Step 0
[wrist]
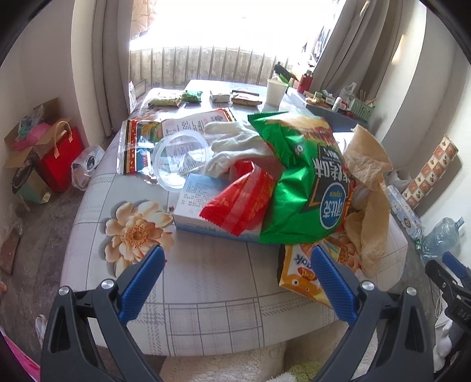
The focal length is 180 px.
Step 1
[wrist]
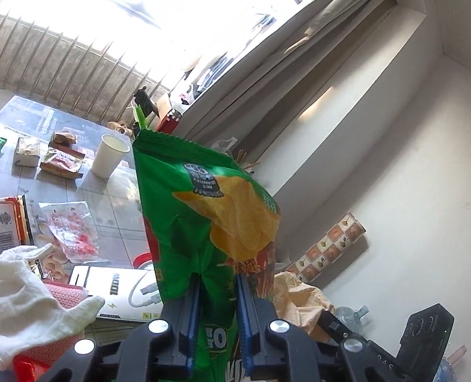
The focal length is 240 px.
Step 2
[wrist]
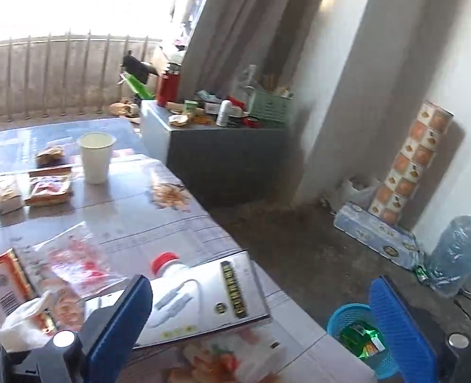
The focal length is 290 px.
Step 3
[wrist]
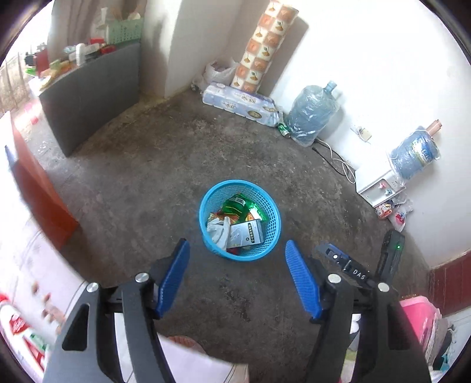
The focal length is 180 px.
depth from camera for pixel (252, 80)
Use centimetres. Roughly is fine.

Close to 97 cm.

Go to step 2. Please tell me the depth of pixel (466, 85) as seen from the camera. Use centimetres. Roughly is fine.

I'd say 110 cm.

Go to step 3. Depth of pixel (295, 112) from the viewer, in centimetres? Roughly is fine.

102 cm, roughly.

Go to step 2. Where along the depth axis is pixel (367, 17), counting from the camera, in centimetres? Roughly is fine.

Somewhere near 100 cm.

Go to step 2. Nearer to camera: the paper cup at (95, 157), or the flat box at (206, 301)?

Should be the flat box.

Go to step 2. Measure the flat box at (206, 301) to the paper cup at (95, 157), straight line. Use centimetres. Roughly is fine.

Roughly 35 cm.

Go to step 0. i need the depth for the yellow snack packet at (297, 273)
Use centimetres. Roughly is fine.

17 cm, roughly.

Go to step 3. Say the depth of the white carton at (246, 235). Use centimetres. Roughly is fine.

That's 58 cm.

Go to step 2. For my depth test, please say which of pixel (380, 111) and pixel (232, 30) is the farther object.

The farther one is pixel (380, 111).

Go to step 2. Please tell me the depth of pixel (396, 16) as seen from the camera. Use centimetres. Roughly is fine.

I'd say 108 cm.

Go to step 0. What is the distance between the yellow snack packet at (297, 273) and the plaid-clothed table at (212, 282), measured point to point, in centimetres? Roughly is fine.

They're about 9 cm apart.

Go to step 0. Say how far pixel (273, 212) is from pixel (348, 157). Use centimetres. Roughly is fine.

Approximately 17 cm.

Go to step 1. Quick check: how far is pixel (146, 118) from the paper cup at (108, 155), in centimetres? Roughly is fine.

That's roughly 106 cm.

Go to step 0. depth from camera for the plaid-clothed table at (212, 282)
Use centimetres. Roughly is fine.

Estimated at 17 cm.

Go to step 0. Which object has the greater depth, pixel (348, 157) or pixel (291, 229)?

Pixel (348, 157) is further away.

